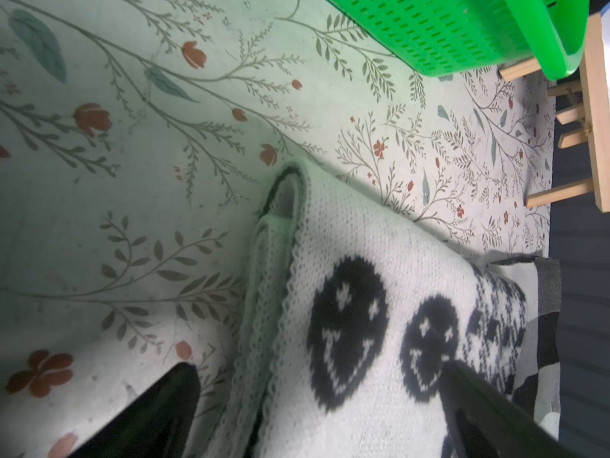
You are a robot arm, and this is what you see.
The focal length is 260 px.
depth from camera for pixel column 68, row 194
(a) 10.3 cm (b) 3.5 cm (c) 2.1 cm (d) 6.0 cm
a
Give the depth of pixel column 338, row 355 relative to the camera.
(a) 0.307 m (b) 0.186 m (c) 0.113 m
c
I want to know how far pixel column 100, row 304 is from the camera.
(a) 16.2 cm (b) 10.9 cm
b
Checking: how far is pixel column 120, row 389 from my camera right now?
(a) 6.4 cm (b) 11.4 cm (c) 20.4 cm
b
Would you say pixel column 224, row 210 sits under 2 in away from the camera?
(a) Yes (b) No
b
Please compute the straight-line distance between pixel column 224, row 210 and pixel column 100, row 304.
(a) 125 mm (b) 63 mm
b
